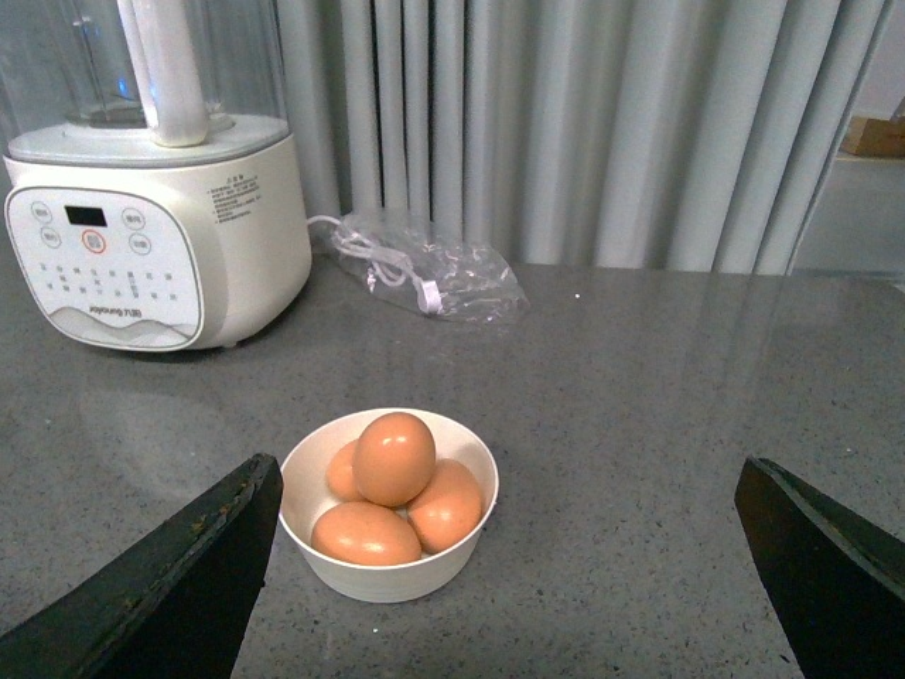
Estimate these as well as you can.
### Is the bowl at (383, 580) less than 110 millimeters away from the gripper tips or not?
No

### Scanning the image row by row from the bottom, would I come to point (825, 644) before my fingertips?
Yes

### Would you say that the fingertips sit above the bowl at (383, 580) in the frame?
Yes

